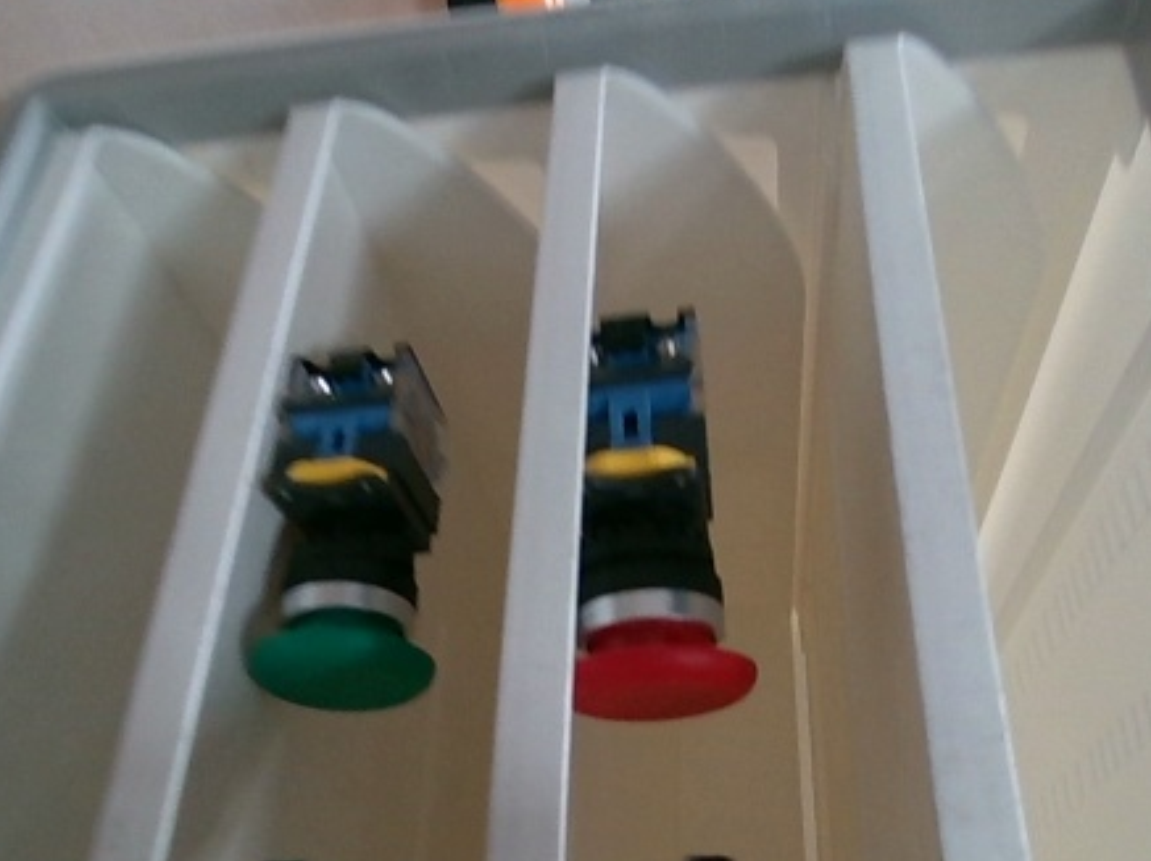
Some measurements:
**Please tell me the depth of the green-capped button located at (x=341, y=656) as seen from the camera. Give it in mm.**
The camera sees the green-capped button located at (x=341, y=656) at a depth of 201 millimetres.

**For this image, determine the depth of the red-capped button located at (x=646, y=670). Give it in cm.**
The z-distance from the camera to the red-capped button located at (x=646, y=670) is 18.3 centimetres.

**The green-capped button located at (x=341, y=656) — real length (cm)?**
The real-world length of the green-capped button located at (x=341, y=656) comes to approximately 3.5 centimetres.

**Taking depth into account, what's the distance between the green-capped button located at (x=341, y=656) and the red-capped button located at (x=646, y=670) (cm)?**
The distance separating the green-capped button located at (x=341, y=656) and the red-capped button located at (x=646, y=670) is roughly 6.1 centimetres.

